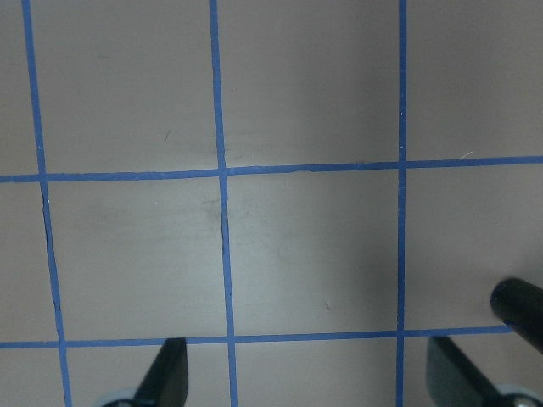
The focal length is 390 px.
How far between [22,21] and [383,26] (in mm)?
466

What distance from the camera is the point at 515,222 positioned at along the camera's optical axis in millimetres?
539

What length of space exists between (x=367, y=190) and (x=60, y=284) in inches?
17.58

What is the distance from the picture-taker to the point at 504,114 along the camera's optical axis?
51.9 cm

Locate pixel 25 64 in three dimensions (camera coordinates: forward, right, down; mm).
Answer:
(510, -326, -182)

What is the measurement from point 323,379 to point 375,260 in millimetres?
190

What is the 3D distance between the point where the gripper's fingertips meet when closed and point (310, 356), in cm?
43.6

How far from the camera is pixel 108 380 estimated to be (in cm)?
56.8

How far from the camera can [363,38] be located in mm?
506

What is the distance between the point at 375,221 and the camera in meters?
0.538

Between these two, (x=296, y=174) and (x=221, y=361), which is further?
(x=221, y=361)

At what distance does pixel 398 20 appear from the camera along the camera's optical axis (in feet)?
1.650

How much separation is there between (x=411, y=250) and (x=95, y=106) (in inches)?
18.41

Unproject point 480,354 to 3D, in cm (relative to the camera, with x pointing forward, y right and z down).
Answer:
(56.5, 29.6, 21.8)

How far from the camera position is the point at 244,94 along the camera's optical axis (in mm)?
515

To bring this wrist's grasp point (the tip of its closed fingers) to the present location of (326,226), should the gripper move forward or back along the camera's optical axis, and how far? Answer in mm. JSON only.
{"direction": "forward", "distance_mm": 378}

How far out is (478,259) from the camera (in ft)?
1.791

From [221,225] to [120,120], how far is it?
0.633ft

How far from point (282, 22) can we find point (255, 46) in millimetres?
46

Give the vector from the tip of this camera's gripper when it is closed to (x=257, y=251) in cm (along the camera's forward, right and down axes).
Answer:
(38.2, -3.7, 0.9)

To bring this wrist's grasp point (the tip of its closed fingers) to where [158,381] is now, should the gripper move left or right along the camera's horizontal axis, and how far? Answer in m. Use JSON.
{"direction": "left", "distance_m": 0.046}

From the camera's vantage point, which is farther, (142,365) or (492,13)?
(142,365)

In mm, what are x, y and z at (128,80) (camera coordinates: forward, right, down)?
(513, -192, -159)

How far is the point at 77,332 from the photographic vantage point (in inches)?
22.00
